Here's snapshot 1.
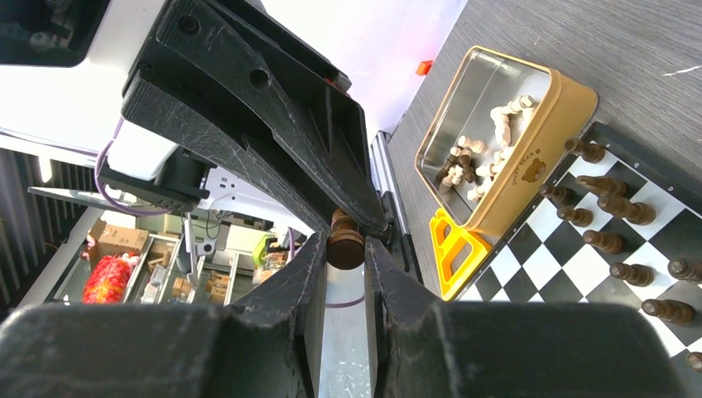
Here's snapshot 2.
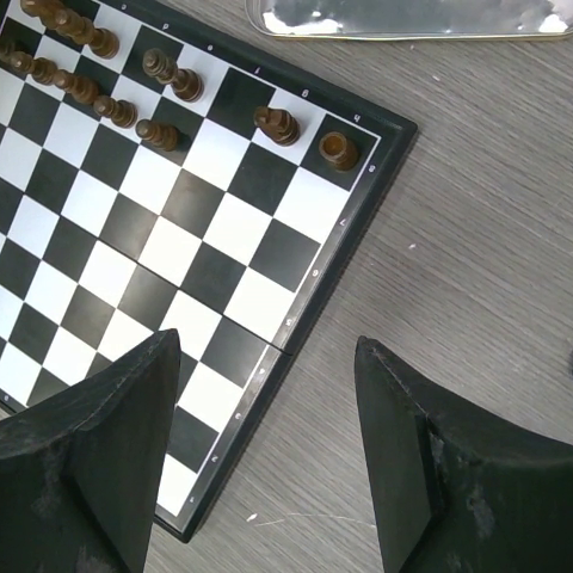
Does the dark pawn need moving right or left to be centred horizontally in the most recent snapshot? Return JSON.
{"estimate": "right"}
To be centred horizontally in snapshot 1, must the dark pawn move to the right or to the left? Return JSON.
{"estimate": "left"}
